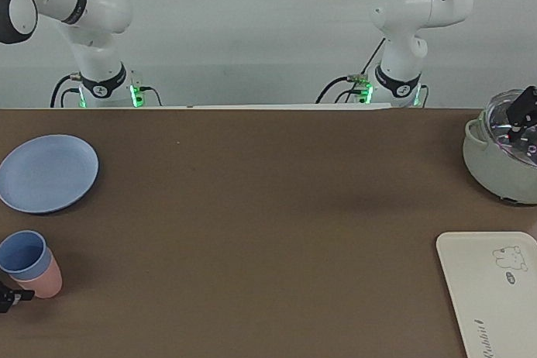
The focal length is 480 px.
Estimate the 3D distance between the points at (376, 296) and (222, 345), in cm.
32.0
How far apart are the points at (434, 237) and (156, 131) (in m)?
0.71
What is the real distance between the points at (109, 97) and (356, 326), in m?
0.89
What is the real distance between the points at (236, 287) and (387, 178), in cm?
45.1
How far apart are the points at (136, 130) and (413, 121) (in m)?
0.71
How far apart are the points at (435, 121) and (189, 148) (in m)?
0.64
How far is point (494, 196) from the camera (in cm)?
108.0
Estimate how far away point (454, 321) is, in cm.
91.4
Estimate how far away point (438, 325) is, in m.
0.91
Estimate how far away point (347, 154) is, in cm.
116.6
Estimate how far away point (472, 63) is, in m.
1.94
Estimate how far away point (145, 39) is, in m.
1.78
